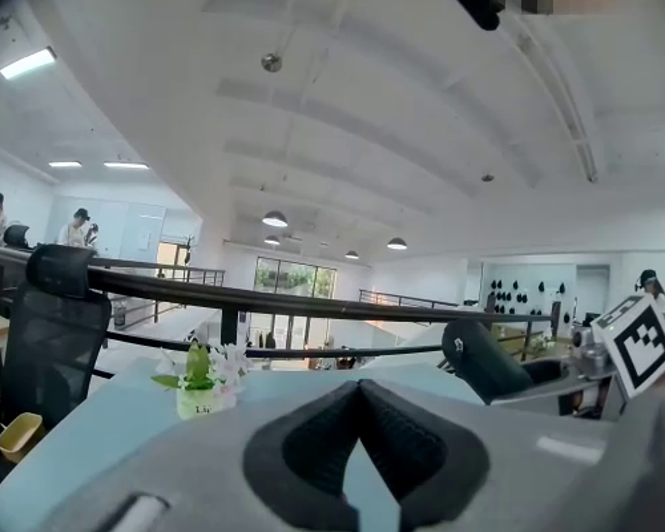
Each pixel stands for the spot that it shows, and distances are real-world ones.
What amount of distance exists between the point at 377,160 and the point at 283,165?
2.107 m

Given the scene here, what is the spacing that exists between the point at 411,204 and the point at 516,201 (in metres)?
2.658

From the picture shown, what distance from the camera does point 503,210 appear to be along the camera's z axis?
362.7 centimetres

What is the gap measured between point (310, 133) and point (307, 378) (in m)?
4.159

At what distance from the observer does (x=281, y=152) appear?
13.780ft

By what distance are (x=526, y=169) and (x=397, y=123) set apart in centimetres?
262.1

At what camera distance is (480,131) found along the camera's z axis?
7.802 feet

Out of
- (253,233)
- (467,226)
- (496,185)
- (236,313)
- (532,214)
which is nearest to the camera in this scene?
(236,313)

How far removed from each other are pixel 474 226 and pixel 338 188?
3.625m

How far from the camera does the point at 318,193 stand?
5.528 m

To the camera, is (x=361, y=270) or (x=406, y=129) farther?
(x=361, y=270)

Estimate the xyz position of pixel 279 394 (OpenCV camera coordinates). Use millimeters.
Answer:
(-161, 366, 514)

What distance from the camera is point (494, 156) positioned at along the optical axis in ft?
9.083

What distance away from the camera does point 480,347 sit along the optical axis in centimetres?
15.7

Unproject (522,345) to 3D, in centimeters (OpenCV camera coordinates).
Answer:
(227.2, 93.4, 169.2)

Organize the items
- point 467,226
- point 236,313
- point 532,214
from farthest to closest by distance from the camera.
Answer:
point 467,226
point 532,214
point 236,313

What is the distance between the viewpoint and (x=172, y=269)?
13.561ft

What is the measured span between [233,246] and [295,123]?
4673 mm

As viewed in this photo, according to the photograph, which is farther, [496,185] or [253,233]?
[253,233]

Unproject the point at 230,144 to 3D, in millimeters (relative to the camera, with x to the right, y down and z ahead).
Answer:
(-2295, -2703, 3992)

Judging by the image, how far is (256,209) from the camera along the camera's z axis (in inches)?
248.07

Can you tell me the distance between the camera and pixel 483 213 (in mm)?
4101

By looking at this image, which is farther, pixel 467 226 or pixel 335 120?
pixel 467 226
